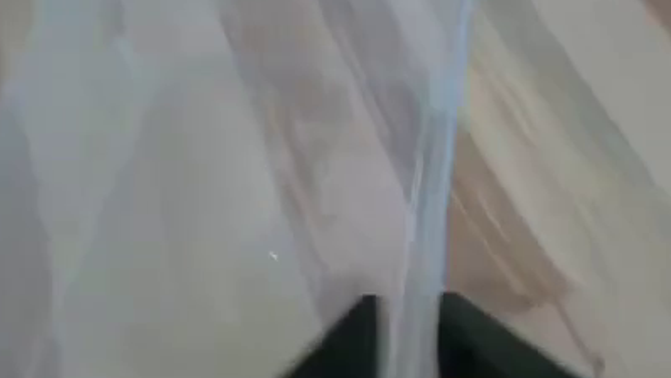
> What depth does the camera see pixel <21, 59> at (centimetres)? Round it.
Pixel <21, 59> sits about 25 centimetres away.
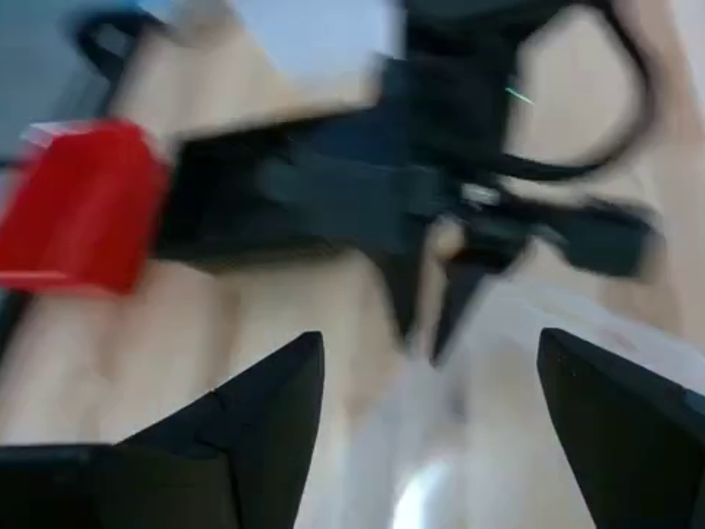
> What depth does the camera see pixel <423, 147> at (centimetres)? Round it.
Pixel <423, 147> sits about 16 centimetres away.
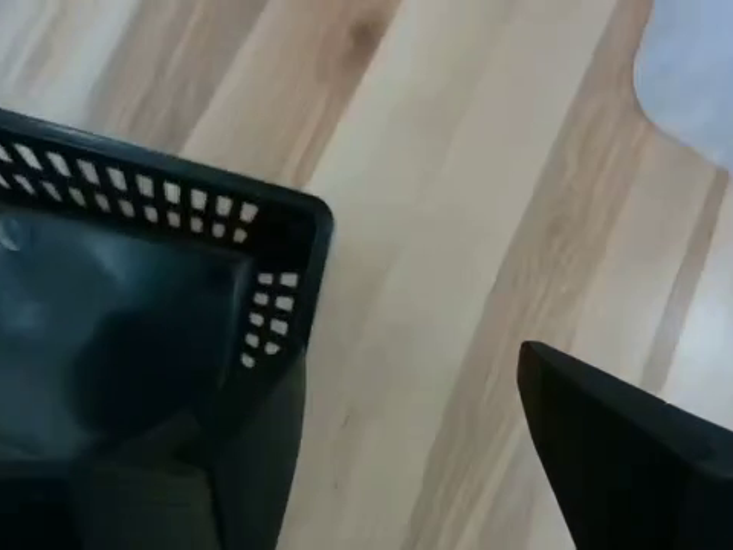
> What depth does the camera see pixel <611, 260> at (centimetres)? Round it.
Pixel <611, 260> sits about 23 centimetres away.
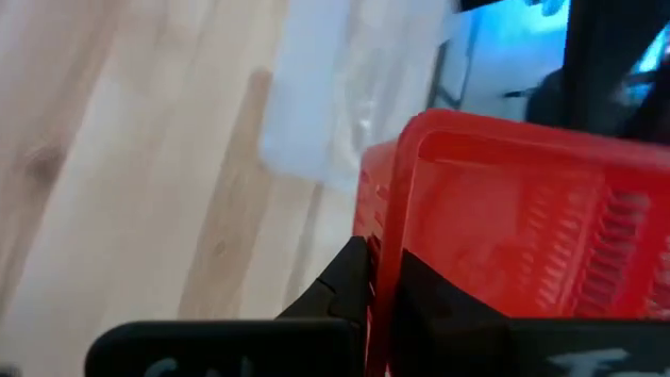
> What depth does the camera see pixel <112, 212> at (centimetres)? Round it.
Pixel <112, 212> sits about 21 centimetres away.
